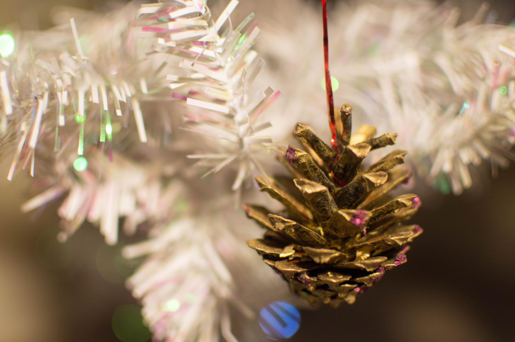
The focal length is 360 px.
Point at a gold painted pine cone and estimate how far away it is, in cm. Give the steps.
Position in the image: (336, 215)
Endpoints: (309, 300), (366, 126)
Apparent span = sqrt((366 - 309)^2 + (300 - 126)^2) = 183 px
Real span: about 4.8 cm
Distance from the camera = focal length * real span / apparent span = 360 * 4.8 / 183 = 9.4 cm
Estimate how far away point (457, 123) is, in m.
0.124
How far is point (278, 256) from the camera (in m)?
0.094
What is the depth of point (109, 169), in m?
0.131
